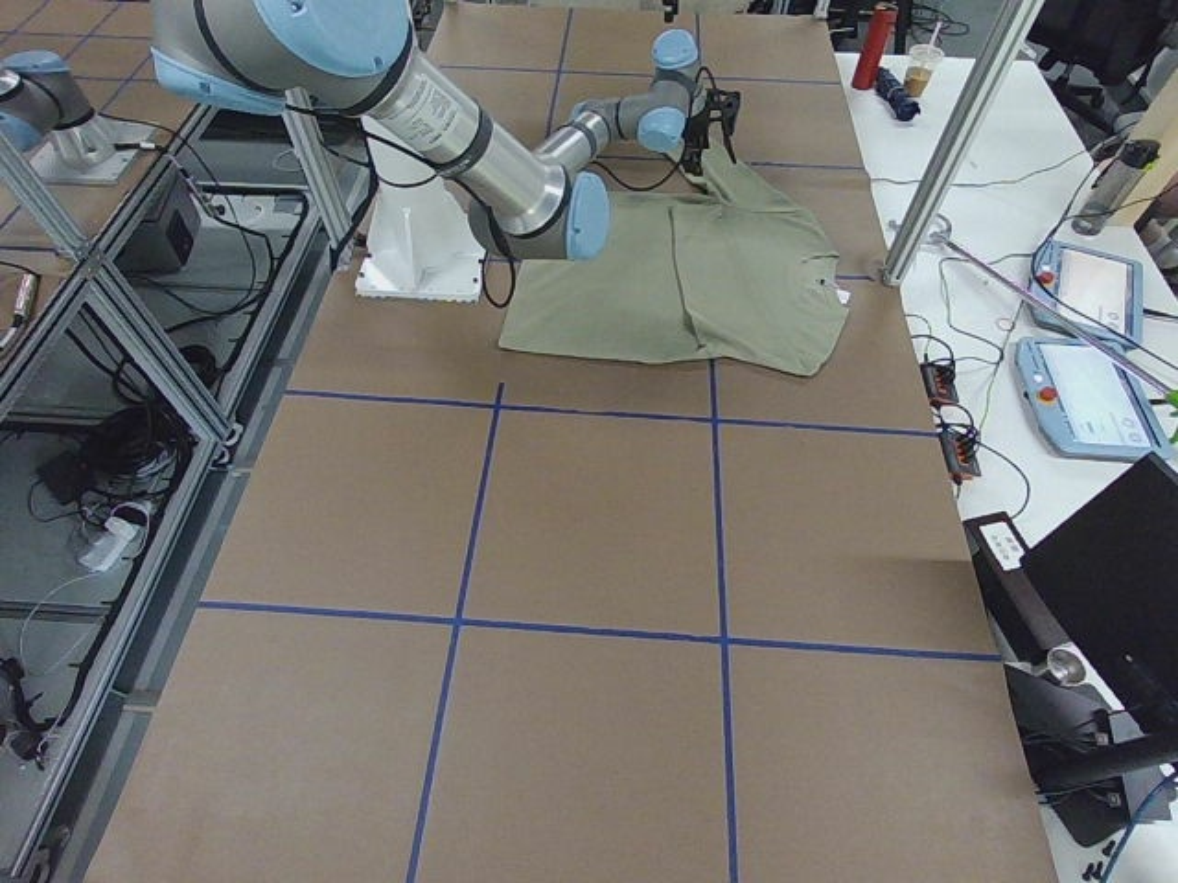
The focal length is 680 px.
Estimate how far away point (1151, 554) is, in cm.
80.1
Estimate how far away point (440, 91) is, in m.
0.699
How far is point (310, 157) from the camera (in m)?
1.273
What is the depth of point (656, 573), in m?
1.066
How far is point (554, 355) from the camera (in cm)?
131.7
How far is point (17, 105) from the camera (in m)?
1.474
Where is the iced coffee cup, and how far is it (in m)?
(919, 67), 2.036 m
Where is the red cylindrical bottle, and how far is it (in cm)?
(877, 41), 195.8 cm
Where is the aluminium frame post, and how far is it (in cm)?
(1009, 32), 102.3 cm
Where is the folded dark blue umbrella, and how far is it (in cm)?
(889, 87), 203.1 cm
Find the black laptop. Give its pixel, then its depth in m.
(1096, 595), 0.896 m
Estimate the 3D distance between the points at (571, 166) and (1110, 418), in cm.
116.8
